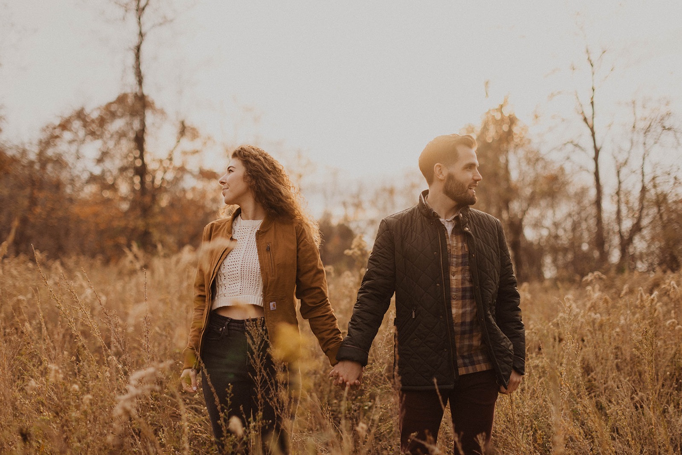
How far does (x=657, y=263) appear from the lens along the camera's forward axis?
897 cm

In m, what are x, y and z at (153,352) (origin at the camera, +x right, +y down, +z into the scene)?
(-1.48, 0.98, 3.44)

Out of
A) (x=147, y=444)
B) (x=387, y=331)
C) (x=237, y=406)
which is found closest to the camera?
(x=147, y=444)

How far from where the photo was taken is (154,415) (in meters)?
2.13

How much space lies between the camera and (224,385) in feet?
7.67

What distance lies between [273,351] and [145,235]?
16714mm

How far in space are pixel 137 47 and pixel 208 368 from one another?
54.3ft

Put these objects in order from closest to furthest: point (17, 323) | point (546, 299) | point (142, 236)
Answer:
point (17, 323) < point (546, 299) < point (142, 236)

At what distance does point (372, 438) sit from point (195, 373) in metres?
1.21

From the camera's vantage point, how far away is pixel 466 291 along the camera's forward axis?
8.17 ft

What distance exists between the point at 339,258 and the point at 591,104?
810 inches

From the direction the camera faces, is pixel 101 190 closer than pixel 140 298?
No

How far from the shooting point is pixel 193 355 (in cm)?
253

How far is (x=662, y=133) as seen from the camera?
8977mm

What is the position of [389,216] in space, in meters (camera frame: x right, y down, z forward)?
(0.30, -0.06, 2.65)

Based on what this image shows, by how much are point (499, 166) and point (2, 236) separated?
817 inches

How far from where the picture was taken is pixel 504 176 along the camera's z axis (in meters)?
17.5

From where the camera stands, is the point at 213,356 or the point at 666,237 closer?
the point at 213,356

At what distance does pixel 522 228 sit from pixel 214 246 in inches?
762

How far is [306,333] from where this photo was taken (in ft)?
15.7

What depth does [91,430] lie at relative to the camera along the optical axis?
1908mm

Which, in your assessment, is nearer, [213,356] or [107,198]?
[213,356]

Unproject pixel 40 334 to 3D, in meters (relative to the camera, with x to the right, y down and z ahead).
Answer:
(-2.59, 0.92, 3.78)
